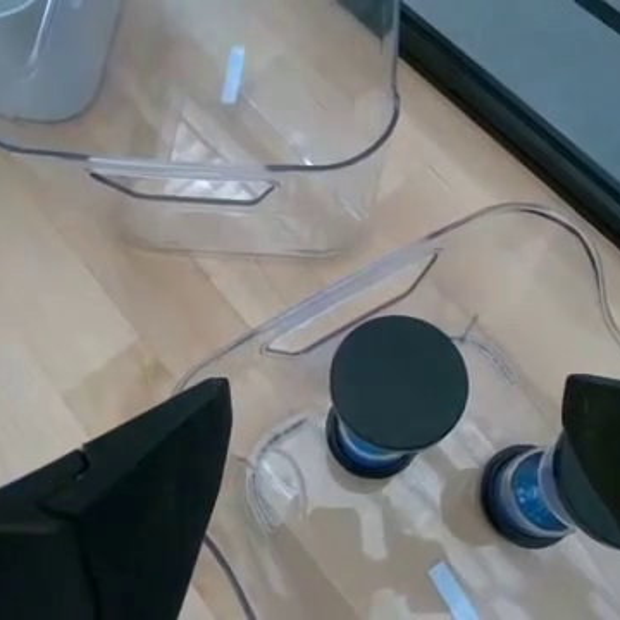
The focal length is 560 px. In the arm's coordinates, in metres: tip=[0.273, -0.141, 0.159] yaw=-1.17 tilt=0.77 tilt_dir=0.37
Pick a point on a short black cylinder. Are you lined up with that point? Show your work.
Short black cylinder: pixel (398, 379)
Going straight down, the gripper lands at: (364, 493)
Gap right in the picture ≈ 0.007 m
Gap up in the picture ≈ 0.027 m
Picture right, in the arm's axes = (cos(yaw), sin(yaw)) = (cos(-1.17), sin(-1.17)) = (0.390, -0.921)
Picture up, in the arm's axes = (-sin(yaw), cos(yaw)) = (0.921, 0.390)
Move = gap right × picture right + gap up × picture up = 0.007 × (0.390, -0.921) + 0.027 × (0.921, 0.390) = (0.028, 0.004) m
Target = tip + move = (0.273, -0.141) + (0.028, 0.004) = (0.301, -0.137) m
Length of the move = √(0.028² + 0.004²) = 0.028 m
Lined up (within 0.02 m)? 0.028 ≥ 0.02, so no
